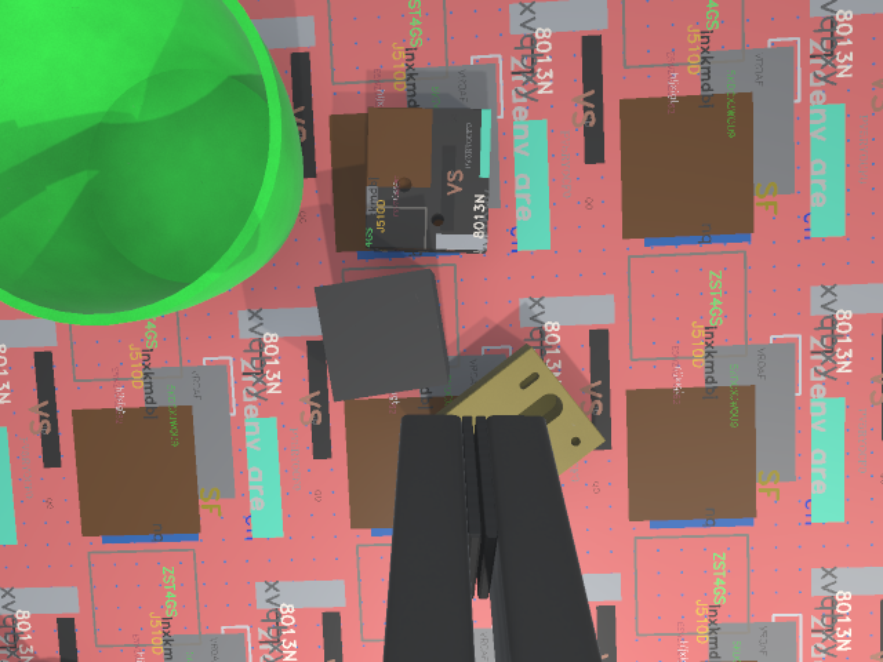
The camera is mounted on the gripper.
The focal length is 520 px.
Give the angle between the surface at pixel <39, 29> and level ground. 80 degrees
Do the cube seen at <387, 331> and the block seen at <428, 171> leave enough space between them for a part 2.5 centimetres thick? No
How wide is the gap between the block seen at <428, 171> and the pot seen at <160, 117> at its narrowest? 3.1 centimetres
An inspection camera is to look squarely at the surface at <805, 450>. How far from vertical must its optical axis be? 0 degrees
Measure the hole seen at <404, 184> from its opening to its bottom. 0.3 centimetres
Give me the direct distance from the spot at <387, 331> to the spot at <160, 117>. 17.8 centimetres
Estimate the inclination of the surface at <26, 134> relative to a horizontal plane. 77 degrees
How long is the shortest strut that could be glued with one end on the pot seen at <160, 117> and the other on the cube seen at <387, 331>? 2.7 centimetres
